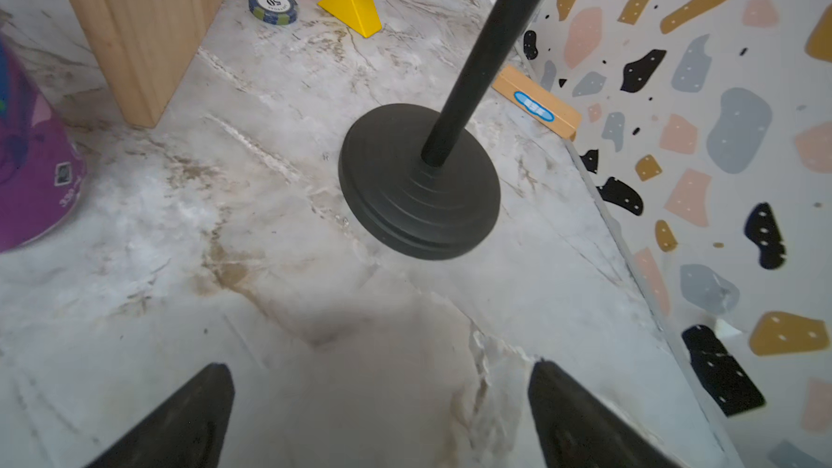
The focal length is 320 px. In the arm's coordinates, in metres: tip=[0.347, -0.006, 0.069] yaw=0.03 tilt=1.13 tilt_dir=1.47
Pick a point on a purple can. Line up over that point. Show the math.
Purple can: pixel (11, 167)
Going straight down, the gripper lands at: (350, 402)
Gap right in the picture: about -0.132 m
Gap up in the picture: about 0.056 m
Picture right, in the arm's axes = (cos(yaw), sin(yaw)) = (cos(0.03), sin(0.03)) = (1.000, 0.030)
Picture up, in the arm's axes = (-sin(yaw), cos(yaw)) = (-0.030, 1.000)
Move = gap right * picture right + gap up * picture up = -0.132 * (1.000, 0.030) + 0.056 * (-0.030, 1.000) = (-0.134, 0.052) m
New position = tip + move = (0.347, -0.006) + (-0.134, 0.052) = (0.213, 0.046) m
Distance to move = sqrt((-0.134)^2 + 0.052^2) = 0.144 m
Already lined up (within 0.02 m)? 0.144 >= 0.02, so no
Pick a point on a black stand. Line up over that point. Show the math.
Black stand: pixel (419, 184)
Going straight down, the gripper lands at: (350, 402)
Gap right in the picture: about 0.030 m
Gap up in the picture: about 0.104 m
Picture right, in the arm's axes = (cos(yaw), sin(yaw)) = (cos(0.03), sin(0.03)) = (1.000, 0.030)
Picture up, in the arm's axes = (-sin(yaw), cos(yaw)) = (-0.030, 1.000)
Move = gap right * picture right + gap up * picture up = 0.030 * (1.000, 0.030) + 0.104 * (-0.030, 1.000) = (0.027, 0.105) m
New position = tip + move = (0.347, -0.006) + (0.027, 0.105) = (0.374, 0.099) m
Distance to move = sqrt(0.027^2 + 0.105^2) = 0.108 m
Already lined up (within 0.02 m)? 0.108 >= 0.02, so no
